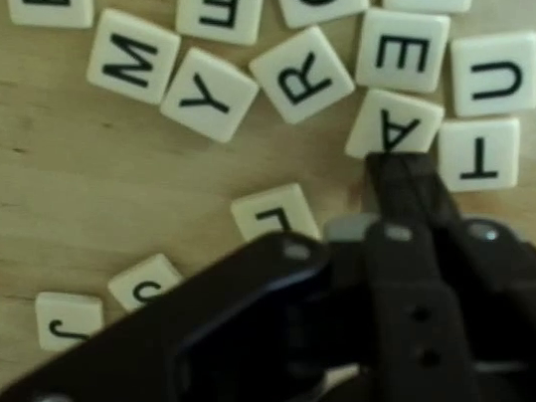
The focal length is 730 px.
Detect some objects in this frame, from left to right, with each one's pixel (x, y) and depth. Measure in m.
- white letter tile: [65, 320], 0.206 m
- white letter tile: [133, 57], 0.169 m
- white letter tile: [209, 96], 0.172 m
- white letter tile: [285, 207], 0.186 m
- white letter tile: [302, 76], 0.169 m
- white letter tile: [400, 51], 0.164 m
- white letter tile: [476, 154], 0.174 m

